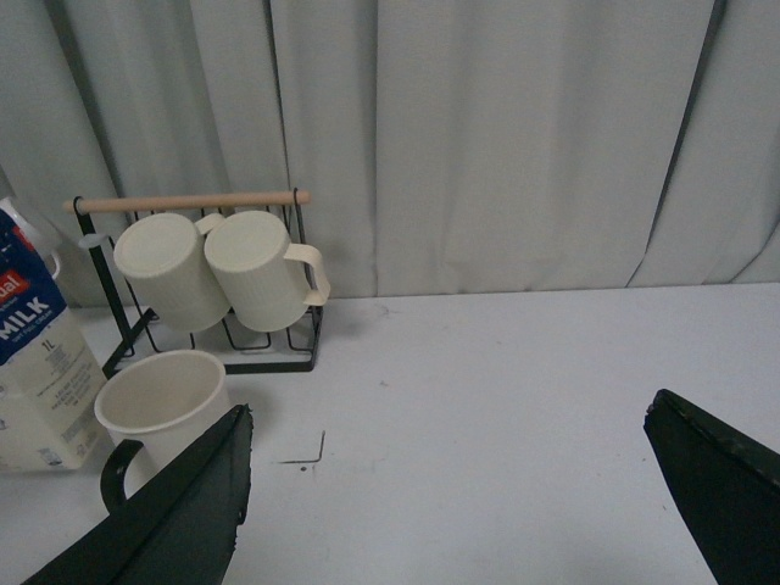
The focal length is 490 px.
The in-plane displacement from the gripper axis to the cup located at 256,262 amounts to 12.5 cm to the left and 11.4 cm down.
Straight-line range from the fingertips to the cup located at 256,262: 34.8 cm.
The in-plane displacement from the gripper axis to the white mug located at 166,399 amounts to 20.1 cm to the left and 21.2 cm down.
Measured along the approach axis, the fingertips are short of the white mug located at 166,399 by 23.9 cm.
